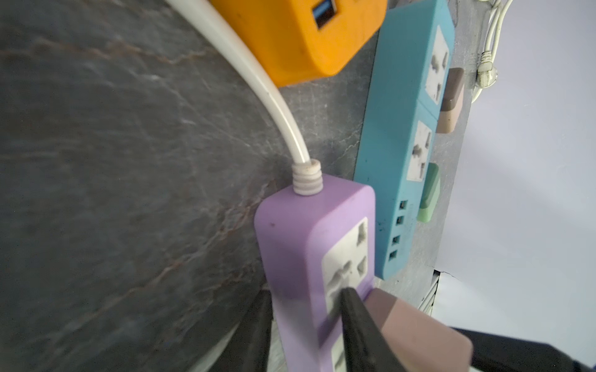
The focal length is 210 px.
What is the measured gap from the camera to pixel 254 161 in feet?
0.28

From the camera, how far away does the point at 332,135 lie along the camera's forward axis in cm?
11.8

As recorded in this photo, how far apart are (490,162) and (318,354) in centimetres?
50.8

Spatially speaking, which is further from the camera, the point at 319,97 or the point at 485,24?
the point at 485,24

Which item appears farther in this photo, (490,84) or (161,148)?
(490,84)

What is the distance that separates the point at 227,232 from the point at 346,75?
0.10 meters

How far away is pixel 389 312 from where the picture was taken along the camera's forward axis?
10.3 cm

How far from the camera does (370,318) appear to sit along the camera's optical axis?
0.07 m

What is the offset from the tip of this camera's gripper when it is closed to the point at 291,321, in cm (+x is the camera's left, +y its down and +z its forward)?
(0.4, 0.8, 0.2)

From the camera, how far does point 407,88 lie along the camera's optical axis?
0.12 m

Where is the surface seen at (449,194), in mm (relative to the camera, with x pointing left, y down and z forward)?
(-290, 21, 410)

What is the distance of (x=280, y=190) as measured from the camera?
9.8 cm

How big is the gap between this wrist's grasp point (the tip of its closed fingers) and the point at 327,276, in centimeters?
2.3

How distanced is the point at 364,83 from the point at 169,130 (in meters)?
0.11

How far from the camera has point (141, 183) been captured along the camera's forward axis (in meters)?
0.06

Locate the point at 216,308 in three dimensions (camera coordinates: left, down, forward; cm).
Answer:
(3.5, 4.8, 8.5)

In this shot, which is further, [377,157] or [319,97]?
[377,157]

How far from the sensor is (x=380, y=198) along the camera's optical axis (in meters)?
0.13

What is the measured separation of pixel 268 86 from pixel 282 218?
1.73 inches

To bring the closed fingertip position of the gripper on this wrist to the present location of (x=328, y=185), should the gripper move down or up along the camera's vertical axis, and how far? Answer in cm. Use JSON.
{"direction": "up", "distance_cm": 5.0}

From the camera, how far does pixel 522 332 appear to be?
0.44m

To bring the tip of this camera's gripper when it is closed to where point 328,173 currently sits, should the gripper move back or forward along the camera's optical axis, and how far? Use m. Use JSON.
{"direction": "forward", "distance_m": 0.028}

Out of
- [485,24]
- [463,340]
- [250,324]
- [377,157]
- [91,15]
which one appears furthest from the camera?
[485,24]

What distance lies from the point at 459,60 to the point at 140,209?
1.235ft

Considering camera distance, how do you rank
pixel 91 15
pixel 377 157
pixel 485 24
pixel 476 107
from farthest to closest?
pixel 476 107, pixel 485 24, pixel 377 157, pixel 91 15

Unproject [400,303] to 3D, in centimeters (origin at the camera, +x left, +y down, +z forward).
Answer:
(-5.0, 5.7, 10.6)
